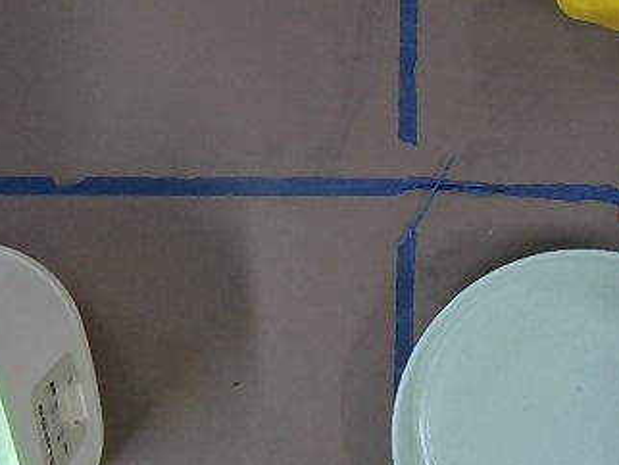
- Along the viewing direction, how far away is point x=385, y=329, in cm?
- Roughly 50.1 cm.
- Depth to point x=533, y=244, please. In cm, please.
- Roughly 49.2 cm.
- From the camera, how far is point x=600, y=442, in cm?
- Roughly 50.0 cm.
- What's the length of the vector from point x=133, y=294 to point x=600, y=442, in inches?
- Roughly 10.8 in.
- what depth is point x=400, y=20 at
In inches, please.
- Roughly 18.7 in.
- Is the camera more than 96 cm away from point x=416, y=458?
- No.
